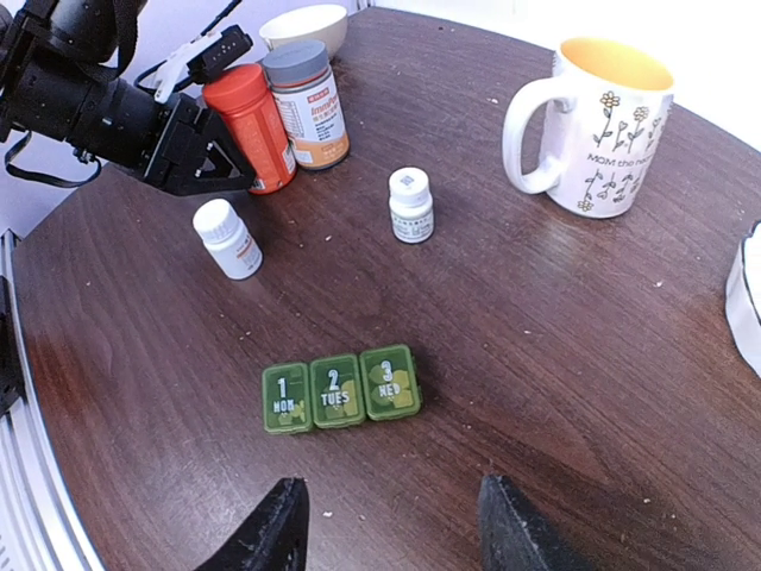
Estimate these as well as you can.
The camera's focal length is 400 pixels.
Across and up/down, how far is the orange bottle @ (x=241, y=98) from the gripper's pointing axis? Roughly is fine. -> You'd move 0.11 m left and 0.11 m up.
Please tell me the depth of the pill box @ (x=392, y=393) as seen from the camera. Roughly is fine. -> It's 0.21 m away.
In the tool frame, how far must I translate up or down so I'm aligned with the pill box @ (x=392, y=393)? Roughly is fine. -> Shift 0.05 m down.
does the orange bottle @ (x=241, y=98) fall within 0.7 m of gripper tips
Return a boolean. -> true
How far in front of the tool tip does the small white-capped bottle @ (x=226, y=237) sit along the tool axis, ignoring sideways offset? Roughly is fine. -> 0.19 m or so.
